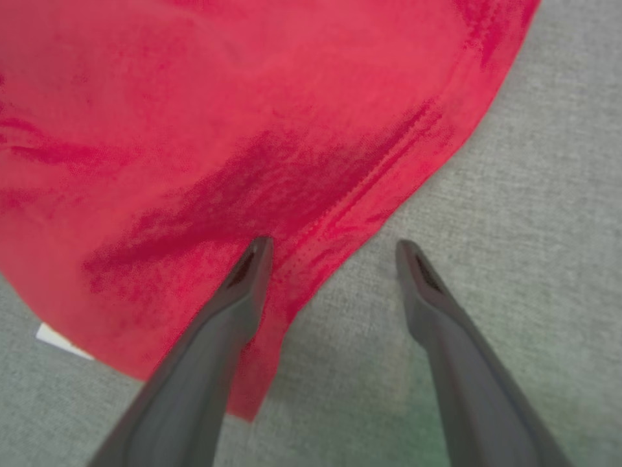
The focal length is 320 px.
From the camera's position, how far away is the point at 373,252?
3.95 inches

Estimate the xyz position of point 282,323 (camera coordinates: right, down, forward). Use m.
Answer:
(-0.009, 0.028, 0.100)

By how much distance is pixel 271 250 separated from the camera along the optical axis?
0.102 metres

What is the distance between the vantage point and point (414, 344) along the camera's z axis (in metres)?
0.092

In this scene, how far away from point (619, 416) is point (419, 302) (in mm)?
67

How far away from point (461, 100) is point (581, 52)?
0.177 ft

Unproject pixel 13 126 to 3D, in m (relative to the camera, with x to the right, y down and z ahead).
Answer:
(-0.118, -0.042, 0.129)

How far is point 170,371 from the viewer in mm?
65

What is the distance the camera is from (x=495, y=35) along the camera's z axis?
0.333 ft

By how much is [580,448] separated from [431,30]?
136 mm

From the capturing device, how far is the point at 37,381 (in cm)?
11.6

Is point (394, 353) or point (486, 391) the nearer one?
point (486, 391)

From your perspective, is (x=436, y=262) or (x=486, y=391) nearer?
(x=486, y=391)

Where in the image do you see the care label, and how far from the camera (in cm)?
(61,341), 11.5 cm

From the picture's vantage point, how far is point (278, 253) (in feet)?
0.350

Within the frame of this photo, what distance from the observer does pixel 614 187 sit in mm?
90

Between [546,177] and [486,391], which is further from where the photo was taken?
[546,177]
